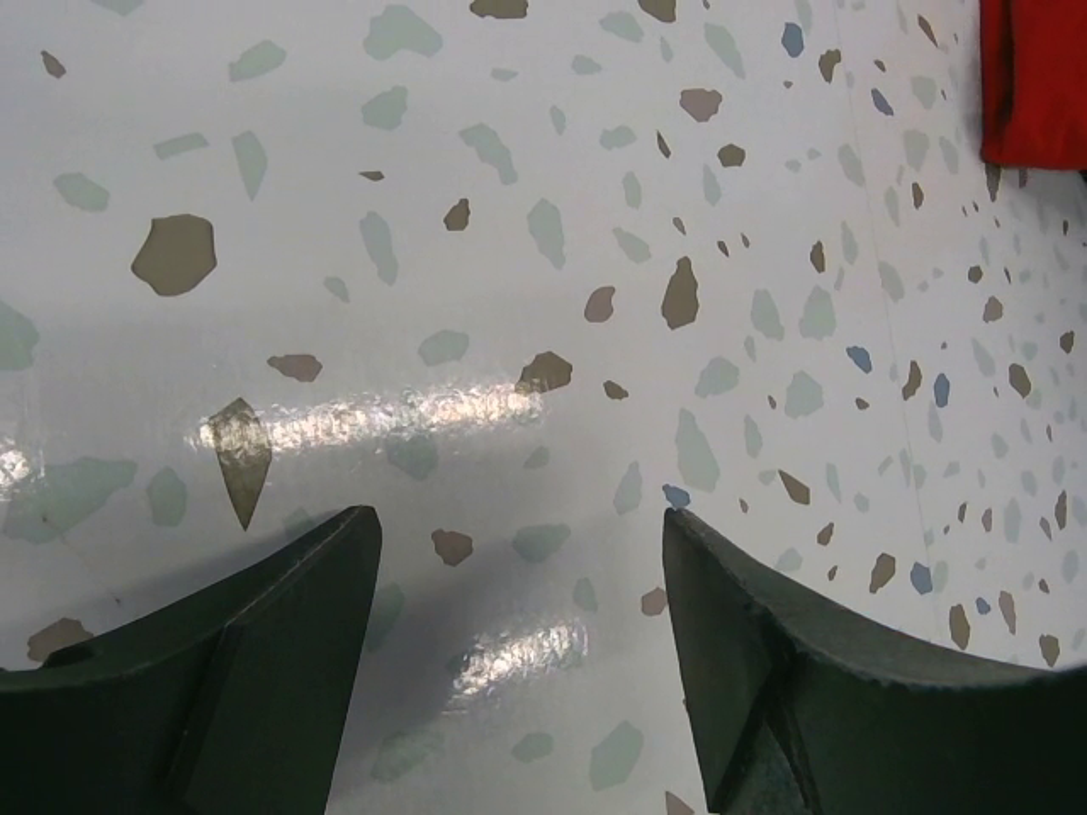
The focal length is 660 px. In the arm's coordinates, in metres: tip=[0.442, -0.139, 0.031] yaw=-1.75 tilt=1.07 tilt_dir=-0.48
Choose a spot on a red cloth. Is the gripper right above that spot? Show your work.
Red cloth: at (1031, 38)
Where the gripper would land: (479, 521)
Error right in the picture ≈ 0.280 m
Error up in the picture ≈ 0.233 m
Picture right, in the arm's axes = (cos(yaw), sin(yaw)) = (cos(-1.75), sin(-1.75)) = (-0.178, -0.984)
Picture up, in the arm's axes = (-sin(yaw), cos(yaw)) = (0.984, -0.178)
Move = error right * picture right + error up * picture up = 0.280 * (-0.178, -0.984) + 0.233 * (0.984, -0.178) = (0.179, -0.317) m
Goal = tip + move = (0.442, -0.139) + (0.179, -0.317) = (0.621, -0.456) m
Distance to move = sqrt(0.179^2 + (-0.317)^2) = 0.364 m
Lined up (within 0.02 m)? 0.364 >= 0.02, so no
